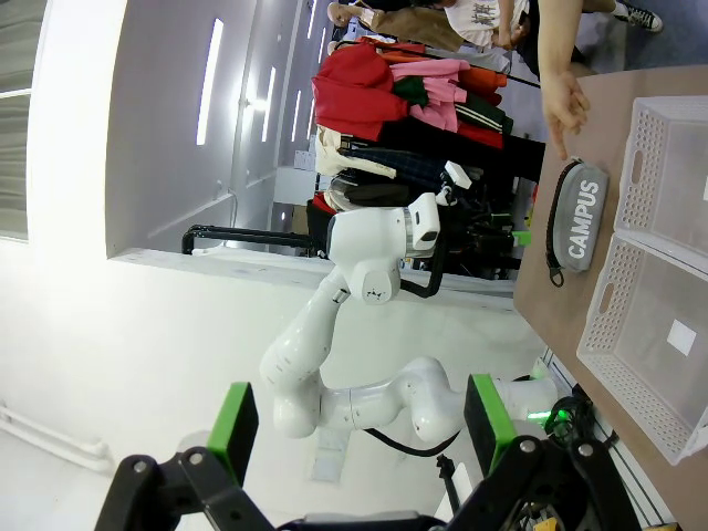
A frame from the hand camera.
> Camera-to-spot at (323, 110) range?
~1.82 m
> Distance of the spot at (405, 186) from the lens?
~1.88 m
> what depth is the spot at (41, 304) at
~1.84 m
